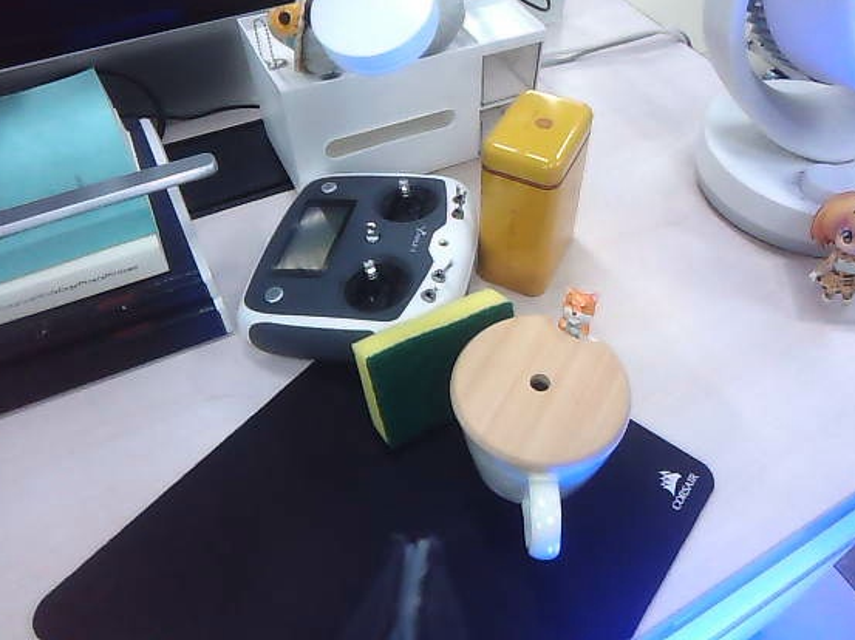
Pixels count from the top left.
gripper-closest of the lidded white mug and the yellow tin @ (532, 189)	the lidded white mug
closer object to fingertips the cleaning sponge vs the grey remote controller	the cleaning sponge
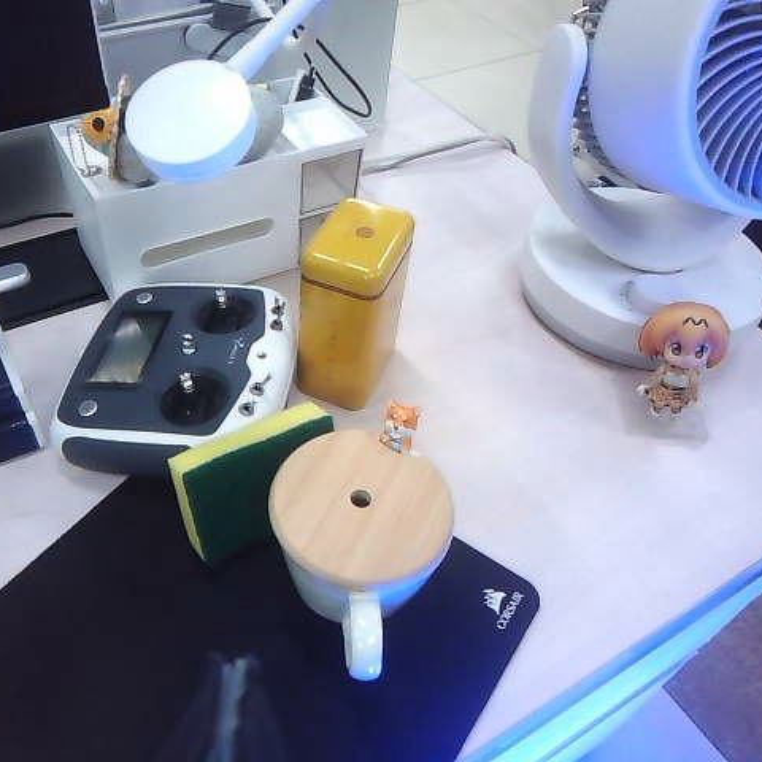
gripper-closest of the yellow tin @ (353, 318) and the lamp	the lamp
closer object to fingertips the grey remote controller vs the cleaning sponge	the cleaning sponge
